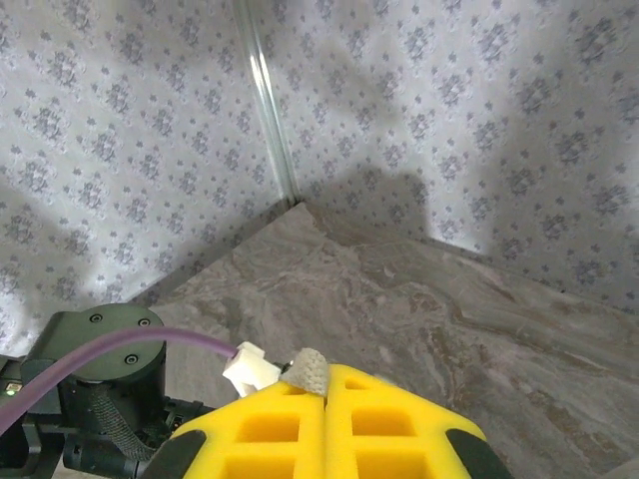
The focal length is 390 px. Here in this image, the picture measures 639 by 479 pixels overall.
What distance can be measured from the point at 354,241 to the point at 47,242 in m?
0.554

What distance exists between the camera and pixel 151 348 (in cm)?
21.9

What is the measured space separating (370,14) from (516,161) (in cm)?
32.0

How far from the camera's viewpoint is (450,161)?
2.141ft

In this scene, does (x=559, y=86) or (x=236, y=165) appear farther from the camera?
(x=236, y=165)

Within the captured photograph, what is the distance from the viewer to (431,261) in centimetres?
72.0

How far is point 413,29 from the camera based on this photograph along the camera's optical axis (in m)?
0.575

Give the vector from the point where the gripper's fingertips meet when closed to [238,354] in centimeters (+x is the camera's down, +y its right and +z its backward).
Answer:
(3.2, -5.0, -13.6)

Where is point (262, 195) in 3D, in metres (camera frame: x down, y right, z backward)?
(-0.111, -0.145, -0.964)

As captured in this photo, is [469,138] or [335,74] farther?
[335,74]

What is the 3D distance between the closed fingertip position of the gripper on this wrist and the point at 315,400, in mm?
20

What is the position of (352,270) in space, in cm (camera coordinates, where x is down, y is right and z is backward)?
(5.9, 6.1, -74.0)

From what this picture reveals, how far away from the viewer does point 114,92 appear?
65.3cm

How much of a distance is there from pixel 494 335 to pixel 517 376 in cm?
7.0

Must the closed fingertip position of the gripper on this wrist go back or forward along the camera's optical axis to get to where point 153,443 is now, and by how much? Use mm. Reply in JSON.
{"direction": "forward", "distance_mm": 147}

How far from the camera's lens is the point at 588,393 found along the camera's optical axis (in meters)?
0.479

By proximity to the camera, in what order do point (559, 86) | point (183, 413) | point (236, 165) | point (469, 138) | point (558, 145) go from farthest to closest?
point (236, 165) > point (469, 138) > point (558, 145) > point (559, 86) > point (183, 413)

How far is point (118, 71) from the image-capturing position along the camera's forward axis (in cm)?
64.8

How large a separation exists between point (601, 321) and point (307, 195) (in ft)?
2.161

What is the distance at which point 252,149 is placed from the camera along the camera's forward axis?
898mm

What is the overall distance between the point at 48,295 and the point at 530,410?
2.523 feet

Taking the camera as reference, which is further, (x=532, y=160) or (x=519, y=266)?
(x=519, y=266)

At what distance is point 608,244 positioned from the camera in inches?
21.61

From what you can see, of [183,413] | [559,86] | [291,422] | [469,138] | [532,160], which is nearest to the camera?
[291,422]

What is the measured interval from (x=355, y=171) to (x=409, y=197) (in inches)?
5.23

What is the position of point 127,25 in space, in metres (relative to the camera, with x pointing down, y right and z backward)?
(-0.354, -0.319, -0.636)

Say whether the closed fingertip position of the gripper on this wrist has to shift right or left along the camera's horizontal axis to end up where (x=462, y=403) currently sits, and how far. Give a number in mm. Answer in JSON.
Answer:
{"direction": "right", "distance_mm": 181}
